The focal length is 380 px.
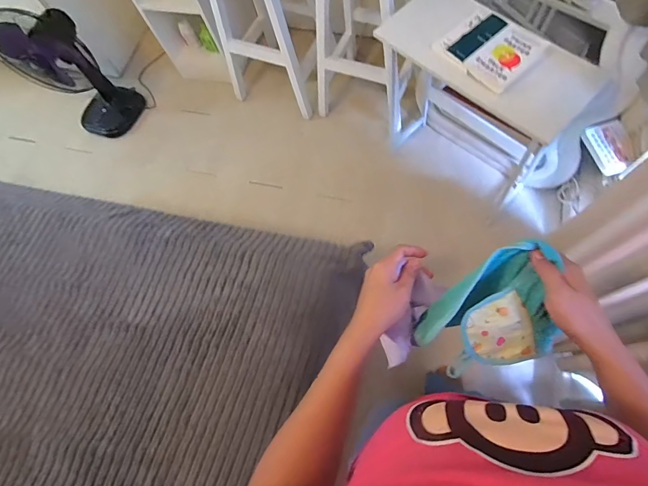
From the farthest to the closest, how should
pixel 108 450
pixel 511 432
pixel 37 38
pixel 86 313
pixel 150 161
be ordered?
pixel 150 161
pixel 37 38
pixel 86 313
pixel 108 450
pixel 511 432

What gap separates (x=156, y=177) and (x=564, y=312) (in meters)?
1.615

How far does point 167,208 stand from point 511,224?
130.7cm

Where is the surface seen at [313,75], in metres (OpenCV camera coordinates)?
(-0.035, -0.688, 1.571)

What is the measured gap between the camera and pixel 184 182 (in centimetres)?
163.9

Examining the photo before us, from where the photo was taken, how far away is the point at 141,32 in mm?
1876

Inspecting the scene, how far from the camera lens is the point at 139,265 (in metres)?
0.868

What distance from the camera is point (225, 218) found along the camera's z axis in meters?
1.554

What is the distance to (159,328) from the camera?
80.4 cm

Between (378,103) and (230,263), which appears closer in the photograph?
(230,263)

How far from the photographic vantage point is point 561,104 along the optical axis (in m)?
0.879

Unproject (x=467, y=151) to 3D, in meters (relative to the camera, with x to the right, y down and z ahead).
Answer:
(0.574, -0.363, 1.457)

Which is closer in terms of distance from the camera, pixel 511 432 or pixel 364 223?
pixel 511 432

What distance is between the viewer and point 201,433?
2.362 feet

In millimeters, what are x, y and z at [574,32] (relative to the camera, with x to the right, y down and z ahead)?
(1091, -915, 1540)

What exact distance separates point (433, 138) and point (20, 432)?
4.938 feet

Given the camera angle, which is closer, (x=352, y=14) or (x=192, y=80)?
(x=352, y=14)

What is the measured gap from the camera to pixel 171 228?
0.892 m

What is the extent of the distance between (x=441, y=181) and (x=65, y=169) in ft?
5.066

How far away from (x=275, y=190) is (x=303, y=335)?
95.1 cm

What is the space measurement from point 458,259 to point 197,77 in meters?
1.432

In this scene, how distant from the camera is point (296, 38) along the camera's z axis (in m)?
1.622

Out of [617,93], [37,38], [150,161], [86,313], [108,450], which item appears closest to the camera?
[108,450]
